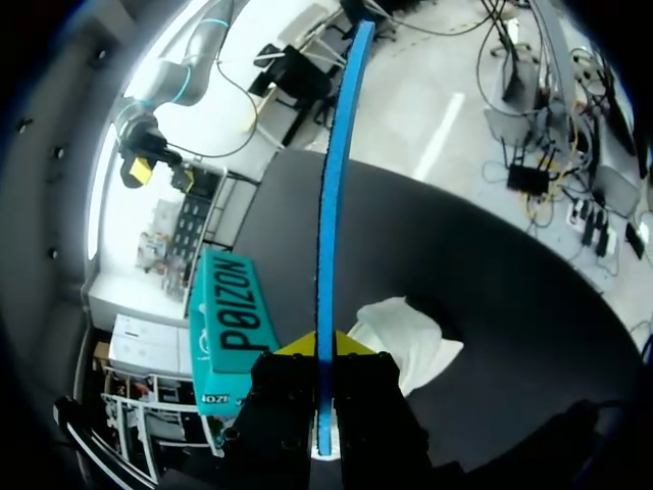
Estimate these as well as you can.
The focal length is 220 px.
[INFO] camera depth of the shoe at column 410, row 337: 0.5 ft.
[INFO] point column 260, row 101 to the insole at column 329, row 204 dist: 9.2 ft.
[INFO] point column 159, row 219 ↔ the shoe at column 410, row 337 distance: 9.9 ft.
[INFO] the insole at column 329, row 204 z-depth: 0.3 ft.
